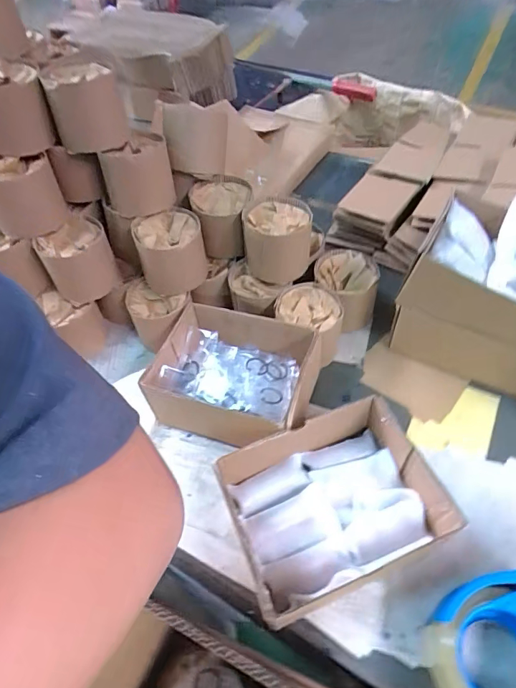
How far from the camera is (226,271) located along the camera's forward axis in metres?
0.634

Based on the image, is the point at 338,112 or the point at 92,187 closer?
the point at 92,187

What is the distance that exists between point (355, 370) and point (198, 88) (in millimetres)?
809

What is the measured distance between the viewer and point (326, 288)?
0.615m

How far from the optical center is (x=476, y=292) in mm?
481

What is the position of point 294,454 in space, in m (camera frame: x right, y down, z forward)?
(0.042, 0.129, 0.494)

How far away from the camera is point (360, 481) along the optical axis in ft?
1.541

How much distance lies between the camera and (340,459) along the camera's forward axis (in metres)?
0.487

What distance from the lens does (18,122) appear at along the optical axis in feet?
1.762

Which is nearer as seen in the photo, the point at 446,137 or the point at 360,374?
the point at 360,374

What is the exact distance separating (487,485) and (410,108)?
3.603 feet

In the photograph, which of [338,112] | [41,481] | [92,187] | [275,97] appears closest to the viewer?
[41,481]

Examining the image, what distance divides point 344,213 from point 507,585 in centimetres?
53.7

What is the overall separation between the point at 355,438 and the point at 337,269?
0.250 meters

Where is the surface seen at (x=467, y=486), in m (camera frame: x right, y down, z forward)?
(0.238, 0.162, 0.483)

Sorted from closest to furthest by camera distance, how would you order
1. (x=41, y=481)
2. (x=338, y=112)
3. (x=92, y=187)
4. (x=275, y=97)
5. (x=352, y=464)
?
(x=41, y=481), (x=352, y=464), (x=92, y=187), (x=275, y=97), (x=338, y=112)

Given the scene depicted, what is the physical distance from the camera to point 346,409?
0.469 m

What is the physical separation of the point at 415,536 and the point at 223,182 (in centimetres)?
52.2

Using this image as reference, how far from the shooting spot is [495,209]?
1.794ft

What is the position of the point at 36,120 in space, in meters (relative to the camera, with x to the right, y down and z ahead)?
(-0.281, -0.284, 0.541)

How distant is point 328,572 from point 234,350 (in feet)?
0.991

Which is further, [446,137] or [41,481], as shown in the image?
[446,137]

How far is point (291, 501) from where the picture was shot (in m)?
0.463
